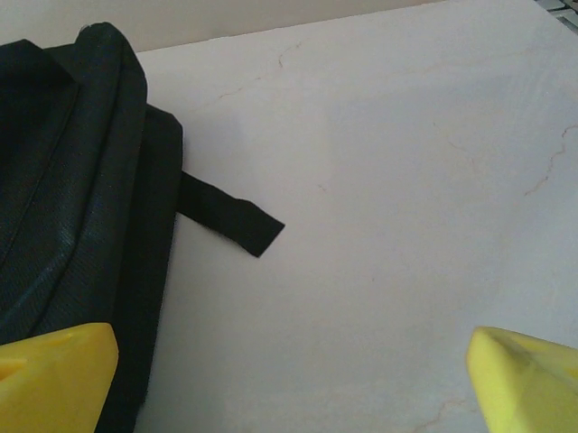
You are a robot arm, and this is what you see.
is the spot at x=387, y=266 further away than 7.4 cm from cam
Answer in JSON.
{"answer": true}
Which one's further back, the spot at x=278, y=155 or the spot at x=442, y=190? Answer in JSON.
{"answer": "spot at x=278, y=155"}
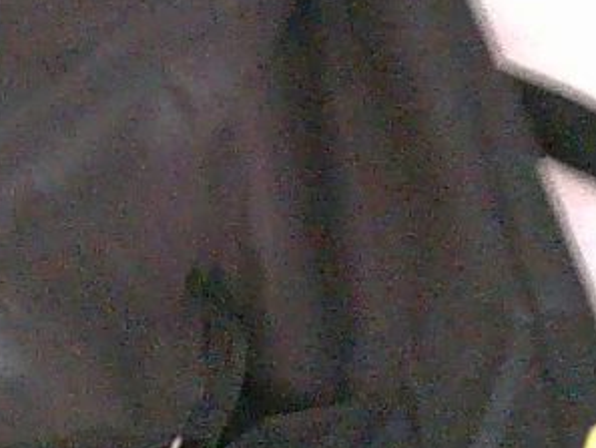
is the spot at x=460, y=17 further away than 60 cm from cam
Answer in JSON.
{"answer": false}
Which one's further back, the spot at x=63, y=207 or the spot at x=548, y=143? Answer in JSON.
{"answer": "spot at x=548, y=143"}
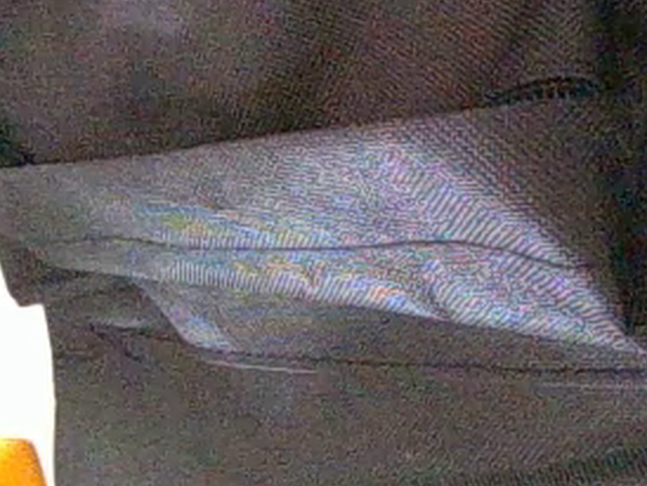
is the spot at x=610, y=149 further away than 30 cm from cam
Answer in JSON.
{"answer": false}
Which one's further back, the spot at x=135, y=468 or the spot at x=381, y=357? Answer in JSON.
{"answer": "spot at x=135, y=468"}
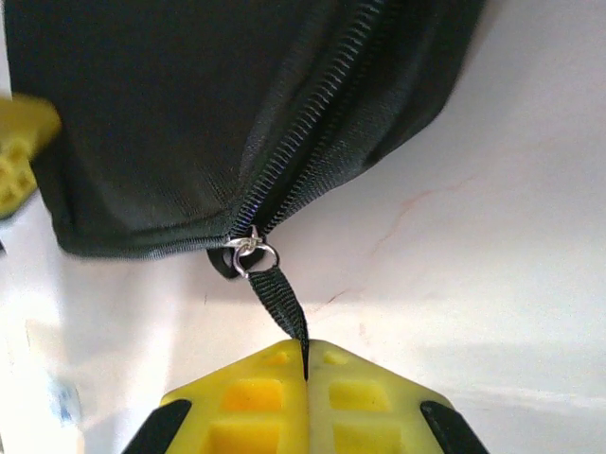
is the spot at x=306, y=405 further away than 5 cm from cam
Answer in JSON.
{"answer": true}
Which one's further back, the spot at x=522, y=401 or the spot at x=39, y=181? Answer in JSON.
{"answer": "spot at x=39, y=181"}
